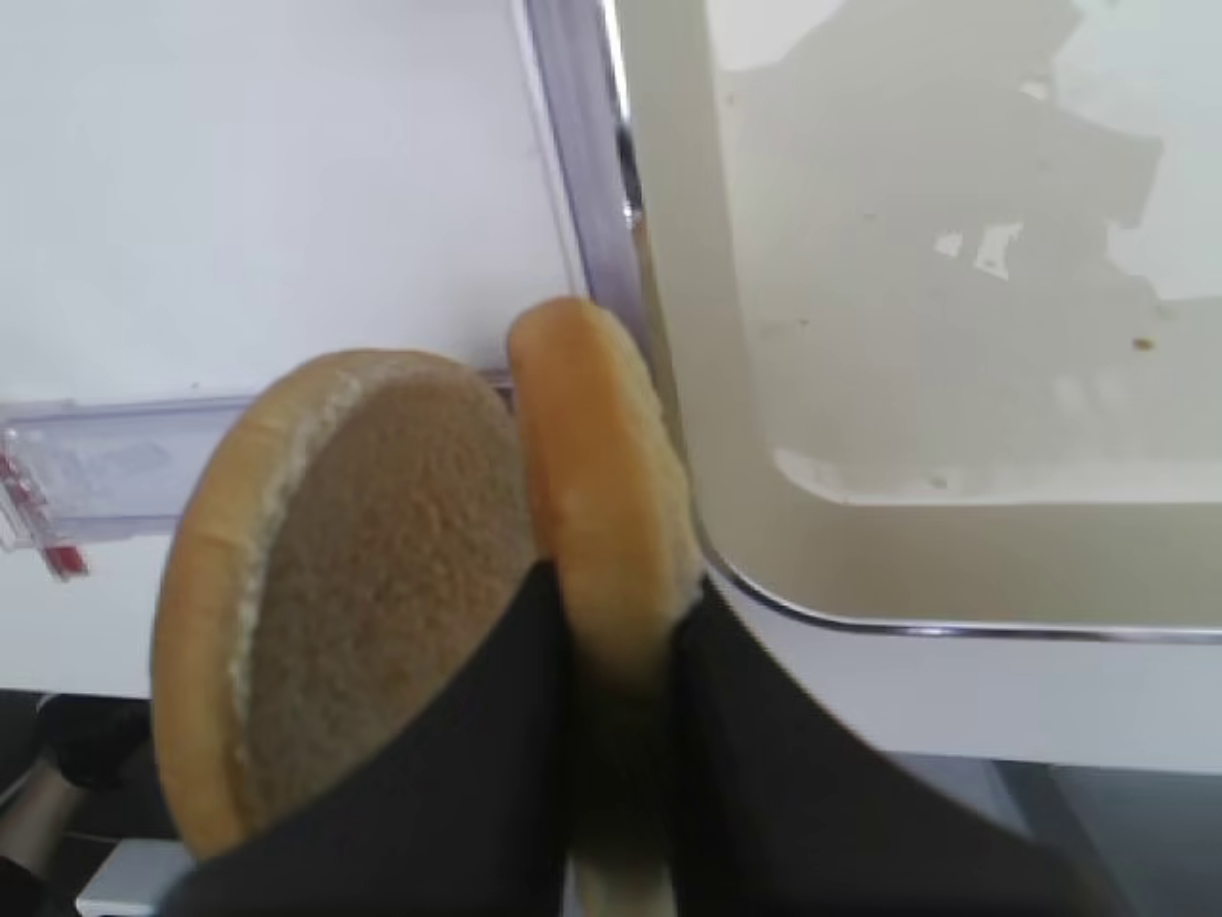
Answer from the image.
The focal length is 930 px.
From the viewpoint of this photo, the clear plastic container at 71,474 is 0.239 meters away.
